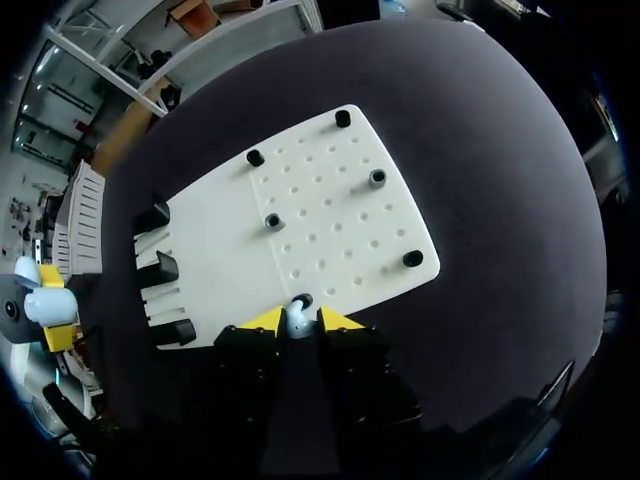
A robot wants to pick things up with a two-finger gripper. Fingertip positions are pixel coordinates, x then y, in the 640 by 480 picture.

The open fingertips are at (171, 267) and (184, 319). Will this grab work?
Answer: No

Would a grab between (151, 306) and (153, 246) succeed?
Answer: Yes

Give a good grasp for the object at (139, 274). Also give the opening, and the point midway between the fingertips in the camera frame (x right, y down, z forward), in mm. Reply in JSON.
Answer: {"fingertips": [[161, 250], [164, 301]], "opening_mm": 53, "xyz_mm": [-149, 44, 177]}

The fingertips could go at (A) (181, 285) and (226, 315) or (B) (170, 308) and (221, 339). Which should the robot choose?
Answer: B

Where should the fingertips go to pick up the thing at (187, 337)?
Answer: [[171, 314], [219, 336]]

